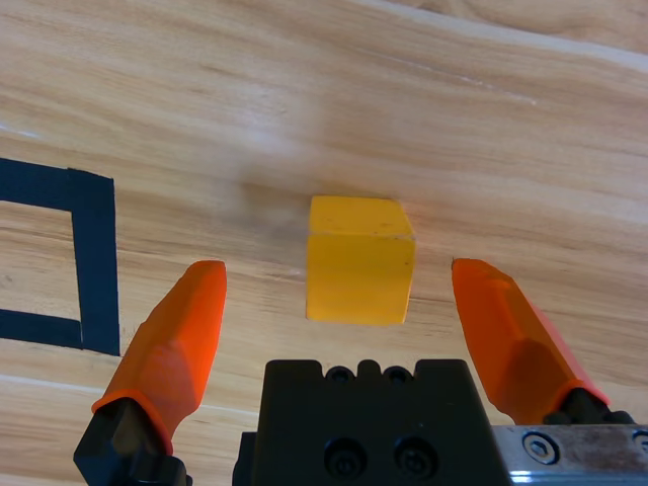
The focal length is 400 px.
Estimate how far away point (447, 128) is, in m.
0.16
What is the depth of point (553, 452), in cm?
7.3
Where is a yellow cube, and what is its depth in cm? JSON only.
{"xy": [360, 260], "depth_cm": 14.3}
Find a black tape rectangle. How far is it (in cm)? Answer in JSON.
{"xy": [96, 253], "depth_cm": 18.9}
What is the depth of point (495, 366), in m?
0.12
